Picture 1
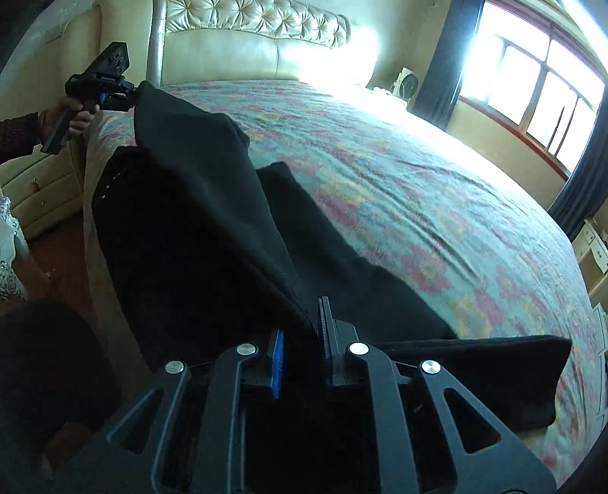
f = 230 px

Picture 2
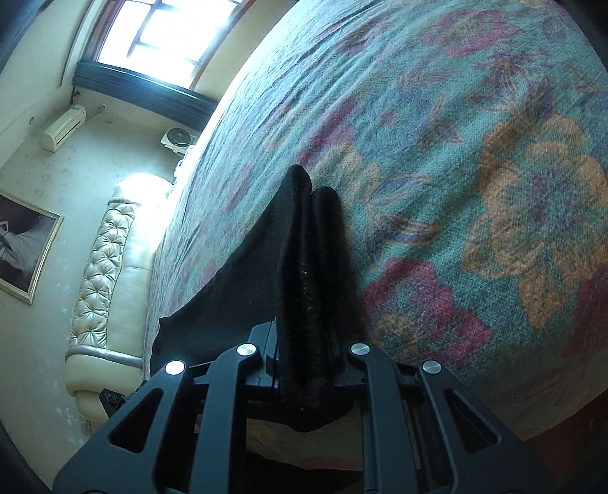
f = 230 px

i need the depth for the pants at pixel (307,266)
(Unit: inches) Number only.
4.7
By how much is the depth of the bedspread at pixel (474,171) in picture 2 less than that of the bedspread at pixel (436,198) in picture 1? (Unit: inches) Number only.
13.1
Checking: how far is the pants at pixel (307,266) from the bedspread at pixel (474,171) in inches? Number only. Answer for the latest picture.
3.7
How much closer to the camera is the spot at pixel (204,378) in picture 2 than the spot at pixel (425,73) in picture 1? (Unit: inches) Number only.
76.0
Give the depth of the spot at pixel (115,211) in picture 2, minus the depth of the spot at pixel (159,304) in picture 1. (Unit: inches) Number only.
51.2
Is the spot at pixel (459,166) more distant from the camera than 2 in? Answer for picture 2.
yes
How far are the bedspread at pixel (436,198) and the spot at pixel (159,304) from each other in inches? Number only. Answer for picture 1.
18.9
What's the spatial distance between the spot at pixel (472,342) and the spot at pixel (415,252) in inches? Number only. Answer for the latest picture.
1.9
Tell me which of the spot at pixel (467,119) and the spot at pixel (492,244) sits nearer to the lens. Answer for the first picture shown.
spot at pixel (492,244)
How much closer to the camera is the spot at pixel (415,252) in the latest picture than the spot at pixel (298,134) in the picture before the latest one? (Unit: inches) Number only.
15.3
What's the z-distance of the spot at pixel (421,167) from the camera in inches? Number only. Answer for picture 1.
20.4
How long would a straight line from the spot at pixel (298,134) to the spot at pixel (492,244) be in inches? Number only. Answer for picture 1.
18.6
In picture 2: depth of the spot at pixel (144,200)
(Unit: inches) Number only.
65.0
